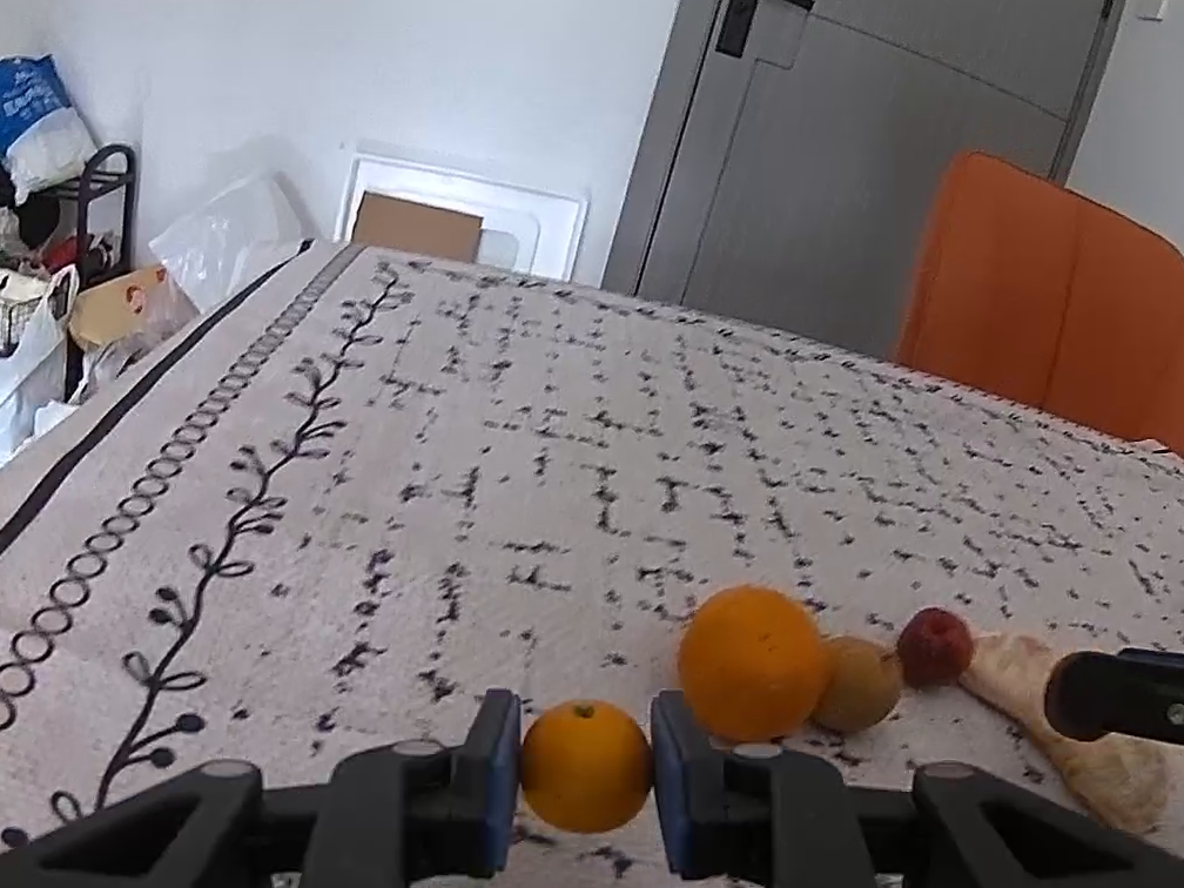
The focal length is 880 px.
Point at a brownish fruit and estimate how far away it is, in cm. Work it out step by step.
Position in the image: (863, 687)
Edge pixels: (850, 733), (870, 641)
Size in pixels = sqrt((870 - 850)^2 + (733 - 641)^2) = 94 px
Physical size ≈ 2.6 cm
Distance from the camera = focal length * physical size / size in pixels = 880 * 2.6 / 94 = 24.3 cm
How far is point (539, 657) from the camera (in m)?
0.225
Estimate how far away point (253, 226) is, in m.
1.426
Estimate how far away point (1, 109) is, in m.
1.257
